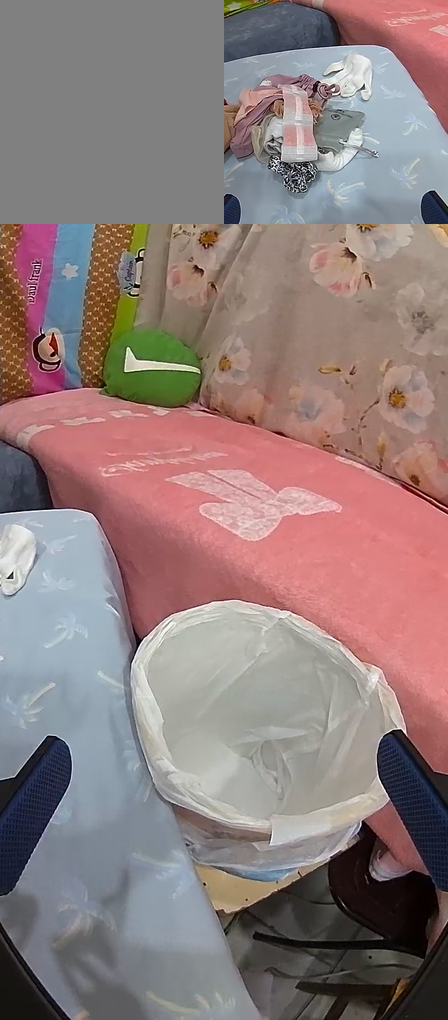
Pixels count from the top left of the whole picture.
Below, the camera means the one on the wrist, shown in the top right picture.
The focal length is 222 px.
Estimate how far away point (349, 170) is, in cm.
28.6
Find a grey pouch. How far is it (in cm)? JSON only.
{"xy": [340, 129], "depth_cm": 30.3}
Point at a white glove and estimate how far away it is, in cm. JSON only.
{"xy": [353, 73], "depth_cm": 40.4}
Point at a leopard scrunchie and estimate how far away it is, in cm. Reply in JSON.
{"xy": [293, 174], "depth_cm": 25.6}
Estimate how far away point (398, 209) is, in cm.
24.3
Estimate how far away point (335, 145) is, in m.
0.28
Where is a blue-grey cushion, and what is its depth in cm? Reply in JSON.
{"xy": [240, 42], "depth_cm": 64.1}
